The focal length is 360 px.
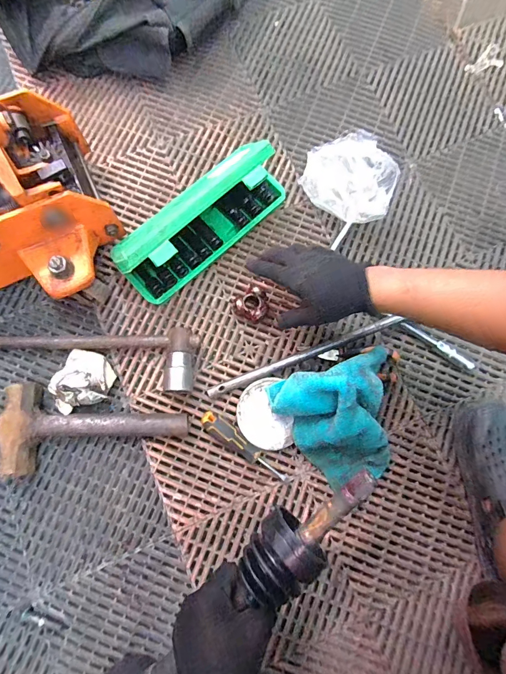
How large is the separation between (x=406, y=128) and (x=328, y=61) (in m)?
0.194

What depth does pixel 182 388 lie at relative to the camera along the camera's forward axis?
0.513 metres

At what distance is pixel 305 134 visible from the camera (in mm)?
641

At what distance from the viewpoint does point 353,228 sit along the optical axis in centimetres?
61.1

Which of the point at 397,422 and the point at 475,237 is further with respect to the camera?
the point at 475,237

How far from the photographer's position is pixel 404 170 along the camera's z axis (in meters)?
0.627

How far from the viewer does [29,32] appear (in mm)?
630

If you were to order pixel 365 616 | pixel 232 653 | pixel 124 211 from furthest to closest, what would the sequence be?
pixel 124 211, pixel 365 616, pixel 232 653

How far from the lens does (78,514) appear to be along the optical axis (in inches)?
19.81

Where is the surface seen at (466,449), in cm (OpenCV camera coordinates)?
(30.5, 16.0, 51.1)

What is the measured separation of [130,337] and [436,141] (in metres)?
0.644

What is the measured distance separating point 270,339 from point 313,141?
0.373 metres

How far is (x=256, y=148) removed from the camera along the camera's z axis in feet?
1.713

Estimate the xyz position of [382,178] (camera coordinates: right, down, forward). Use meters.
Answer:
(0.201, -0.246, 0.553)

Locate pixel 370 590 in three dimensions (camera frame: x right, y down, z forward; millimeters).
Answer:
(161, 350, 495)

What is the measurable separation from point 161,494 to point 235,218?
0.438 metres

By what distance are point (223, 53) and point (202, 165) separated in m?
0.246

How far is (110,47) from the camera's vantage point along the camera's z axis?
59.1cm

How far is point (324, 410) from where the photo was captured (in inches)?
18.38

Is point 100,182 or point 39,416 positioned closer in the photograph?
point 39,416

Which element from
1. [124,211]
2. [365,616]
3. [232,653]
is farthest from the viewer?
[124,211]

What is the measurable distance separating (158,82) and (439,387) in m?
0.730

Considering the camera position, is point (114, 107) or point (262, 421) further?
point (114, 107)
